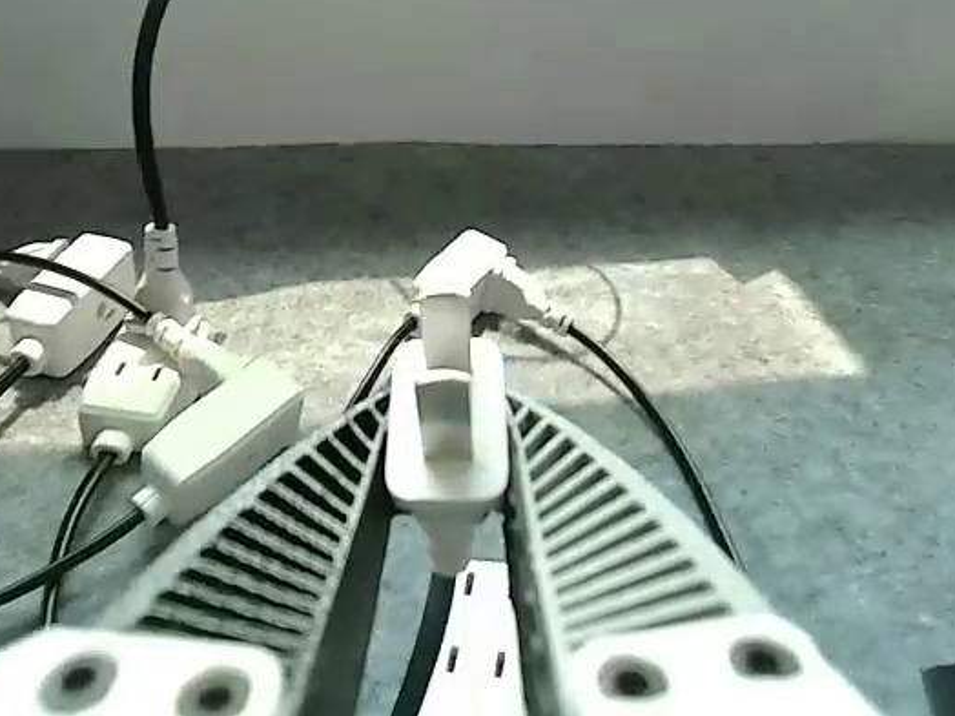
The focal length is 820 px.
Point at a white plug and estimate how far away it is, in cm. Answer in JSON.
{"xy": [245, 421], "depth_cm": 24.3}
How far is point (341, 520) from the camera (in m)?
0.10
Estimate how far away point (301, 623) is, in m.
0.08
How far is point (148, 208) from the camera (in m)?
0.38
